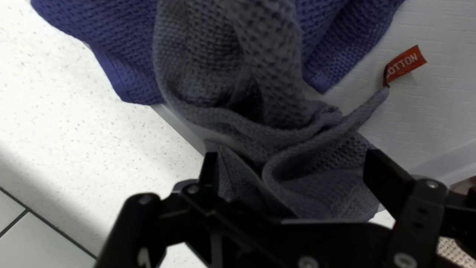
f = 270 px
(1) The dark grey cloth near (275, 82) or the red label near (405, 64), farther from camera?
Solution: red label
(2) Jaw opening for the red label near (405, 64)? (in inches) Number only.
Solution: 0.5
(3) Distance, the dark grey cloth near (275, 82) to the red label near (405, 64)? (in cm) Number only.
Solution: 10.9
